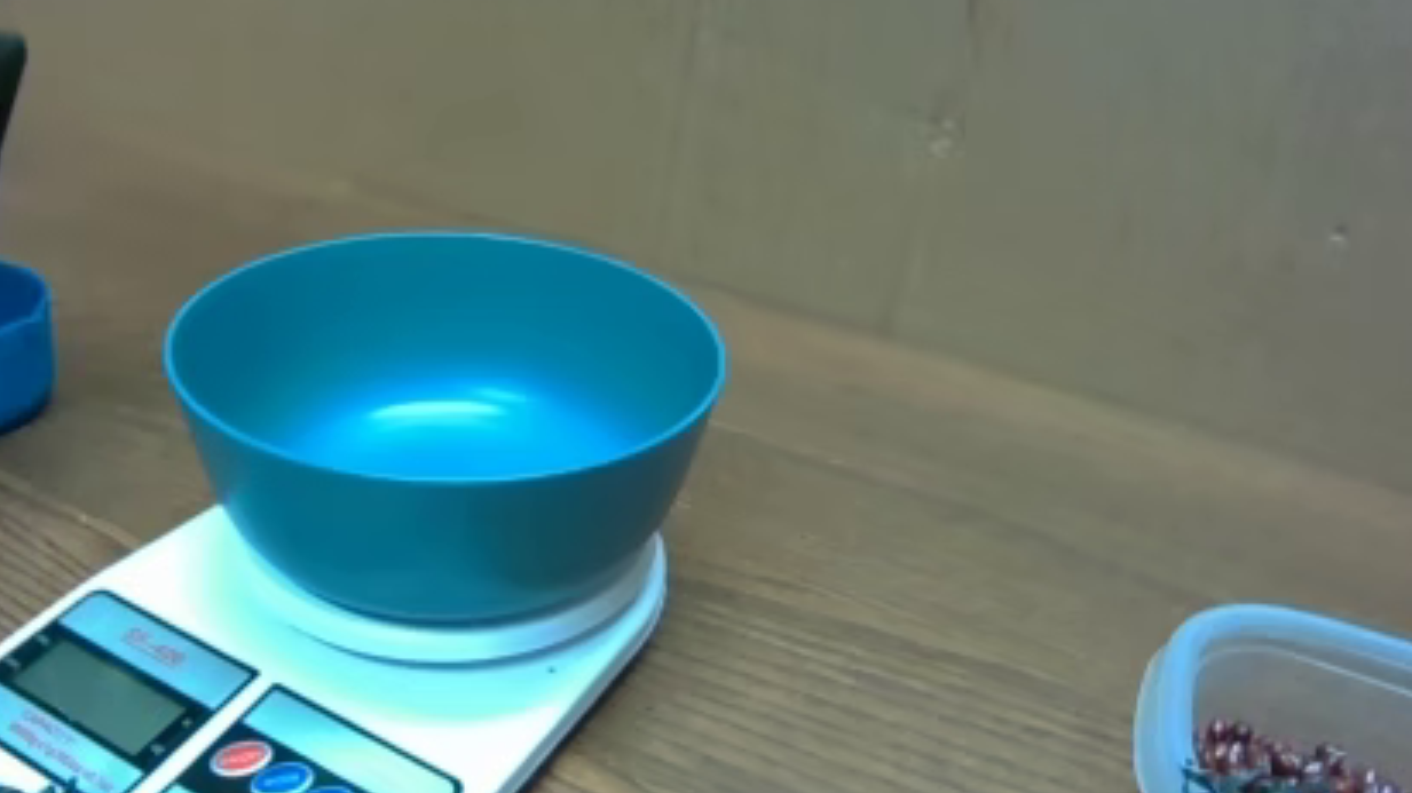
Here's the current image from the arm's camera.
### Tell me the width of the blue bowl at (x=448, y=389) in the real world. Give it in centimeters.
13.5 centimeters

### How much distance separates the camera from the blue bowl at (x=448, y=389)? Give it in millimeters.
420 millimeters

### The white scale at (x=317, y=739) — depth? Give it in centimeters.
30.5 centimeters

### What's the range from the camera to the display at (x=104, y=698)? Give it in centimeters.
31.2 centimeters

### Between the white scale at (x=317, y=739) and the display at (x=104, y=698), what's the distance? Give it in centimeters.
6.3 centimeters

